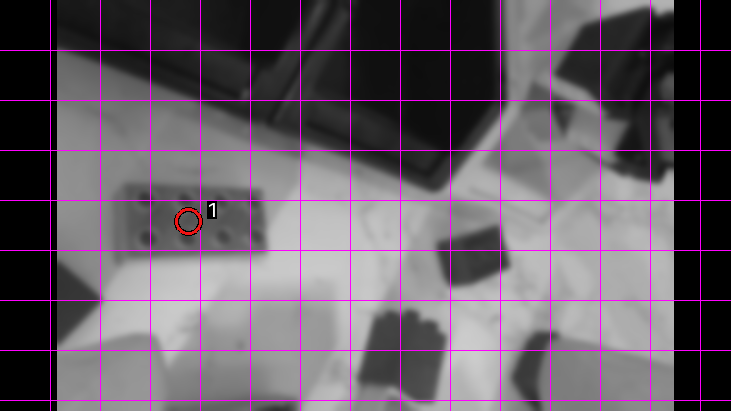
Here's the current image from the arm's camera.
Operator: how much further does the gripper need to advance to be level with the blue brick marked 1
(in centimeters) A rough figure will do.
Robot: 11 cm
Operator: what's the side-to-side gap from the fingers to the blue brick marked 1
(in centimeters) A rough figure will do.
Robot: 7 cm left
